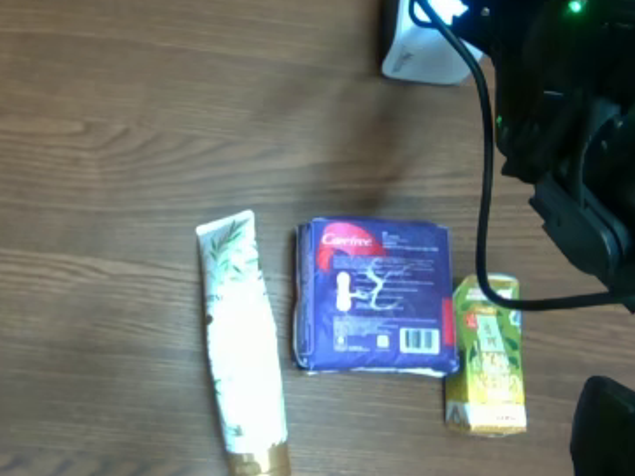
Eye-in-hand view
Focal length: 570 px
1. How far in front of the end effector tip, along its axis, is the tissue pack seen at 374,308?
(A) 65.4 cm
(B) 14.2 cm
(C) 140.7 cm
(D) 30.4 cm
(D)
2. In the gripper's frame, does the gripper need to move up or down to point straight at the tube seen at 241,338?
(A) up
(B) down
(B)
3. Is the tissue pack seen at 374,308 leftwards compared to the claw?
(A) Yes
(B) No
(B)
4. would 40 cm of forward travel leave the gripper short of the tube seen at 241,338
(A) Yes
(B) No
(B)
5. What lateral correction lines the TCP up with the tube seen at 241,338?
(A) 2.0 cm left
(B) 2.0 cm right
(A)
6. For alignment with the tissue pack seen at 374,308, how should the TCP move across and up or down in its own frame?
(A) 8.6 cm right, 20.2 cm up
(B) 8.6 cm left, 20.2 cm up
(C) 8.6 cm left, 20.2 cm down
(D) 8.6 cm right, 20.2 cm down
(D)
